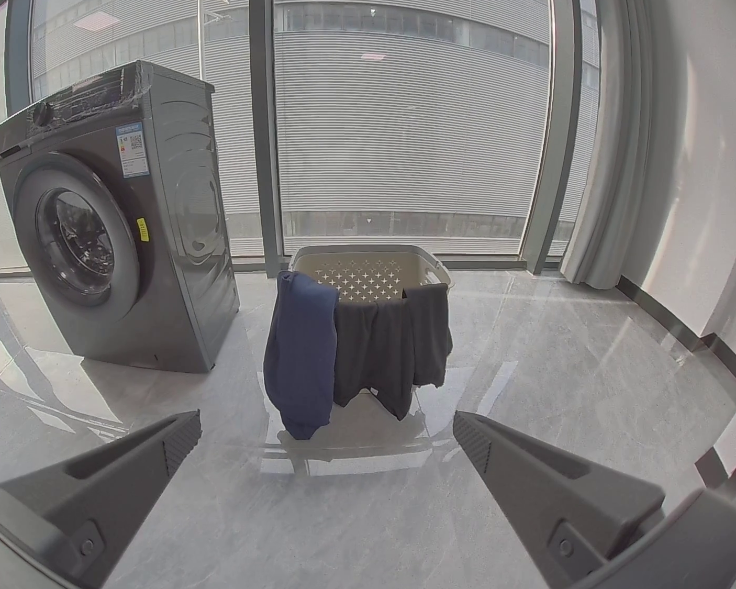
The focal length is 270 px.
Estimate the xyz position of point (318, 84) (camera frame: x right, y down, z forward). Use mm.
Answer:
(-187, -927, 994)

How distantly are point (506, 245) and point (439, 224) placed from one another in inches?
19.35

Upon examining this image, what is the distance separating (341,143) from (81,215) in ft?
3.511

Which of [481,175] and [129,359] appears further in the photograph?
[481,175]

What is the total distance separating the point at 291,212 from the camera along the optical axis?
1.290 m

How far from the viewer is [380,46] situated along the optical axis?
3.095ft

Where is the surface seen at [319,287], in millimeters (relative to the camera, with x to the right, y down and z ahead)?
(-99, -14, 549)

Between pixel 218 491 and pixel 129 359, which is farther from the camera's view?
pixel 129 359

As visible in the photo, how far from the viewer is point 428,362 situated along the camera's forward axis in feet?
2.082

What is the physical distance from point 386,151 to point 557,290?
118.8 centimetres

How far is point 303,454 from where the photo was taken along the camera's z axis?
593 millimetres

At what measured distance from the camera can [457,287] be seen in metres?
1.347

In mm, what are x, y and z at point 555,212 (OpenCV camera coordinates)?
(1050, -431, 1349)

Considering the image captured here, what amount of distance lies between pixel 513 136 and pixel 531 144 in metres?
0.134

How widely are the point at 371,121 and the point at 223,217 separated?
2.642ft

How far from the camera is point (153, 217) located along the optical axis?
457mm

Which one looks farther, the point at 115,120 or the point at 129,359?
the point at 129,359

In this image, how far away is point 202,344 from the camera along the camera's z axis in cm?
68.8

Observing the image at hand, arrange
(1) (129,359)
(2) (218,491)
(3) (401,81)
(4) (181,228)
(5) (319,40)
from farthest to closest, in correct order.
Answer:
(3) (401,81) > (5) (319,40) > (1) (129,359) > (4) (181,228) > (2) (218,491)

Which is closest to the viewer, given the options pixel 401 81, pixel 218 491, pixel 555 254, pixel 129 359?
pixel 218 491

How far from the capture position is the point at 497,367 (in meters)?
0.899

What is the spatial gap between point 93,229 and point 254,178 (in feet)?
2.606

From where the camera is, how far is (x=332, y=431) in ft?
2.159
